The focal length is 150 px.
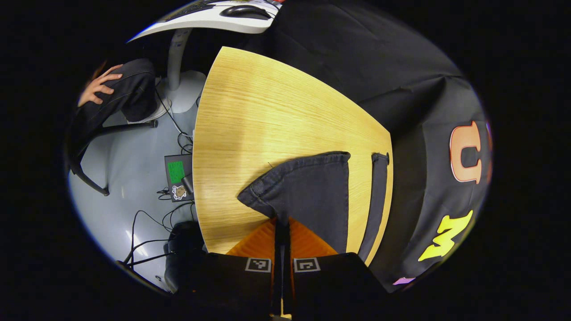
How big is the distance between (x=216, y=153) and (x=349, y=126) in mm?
266

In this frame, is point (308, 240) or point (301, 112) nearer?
point (308, 240)

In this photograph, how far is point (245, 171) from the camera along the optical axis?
0.436ft

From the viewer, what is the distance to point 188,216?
68.5 cm

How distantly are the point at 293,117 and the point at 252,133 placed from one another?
0.066 metres

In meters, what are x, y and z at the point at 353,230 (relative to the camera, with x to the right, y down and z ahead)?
(0.165, 0.185, 0.279)

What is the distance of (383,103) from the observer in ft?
1.857

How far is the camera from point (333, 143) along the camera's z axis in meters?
0.226

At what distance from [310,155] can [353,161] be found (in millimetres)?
137

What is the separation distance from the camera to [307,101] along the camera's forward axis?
0.195 metres

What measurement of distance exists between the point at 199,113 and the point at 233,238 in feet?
0.456

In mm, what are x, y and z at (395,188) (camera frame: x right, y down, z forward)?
(569, 154, 567)

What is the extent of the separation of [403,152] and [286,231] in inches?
28.79

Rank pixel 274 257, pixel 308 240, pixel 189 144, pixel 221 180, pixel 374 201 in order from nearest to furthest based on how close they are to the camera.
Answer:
pixel 274 257
pixel 308 240
pixel 221 180
pixel 374 201
pixel 189 144

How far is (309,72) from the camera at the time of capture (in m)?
0.628

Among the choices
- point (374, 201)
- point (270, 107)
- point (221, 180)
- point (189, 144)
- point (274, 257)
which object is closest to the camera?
point (274, 257)

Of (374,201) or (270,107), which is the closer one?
(270,107)

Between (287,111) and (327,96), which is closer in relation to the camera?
(287,111)

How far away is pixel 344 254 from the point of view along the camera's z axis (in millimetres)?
66

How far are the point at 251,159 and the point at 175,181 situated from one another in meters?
0.429

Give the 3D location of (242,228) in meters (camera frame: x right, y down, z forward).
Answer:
(-0.043, 0.076, 0.125)

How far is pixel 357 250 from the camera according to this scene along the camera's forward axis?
321mm

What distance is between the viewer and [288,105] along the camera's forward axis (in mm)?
171
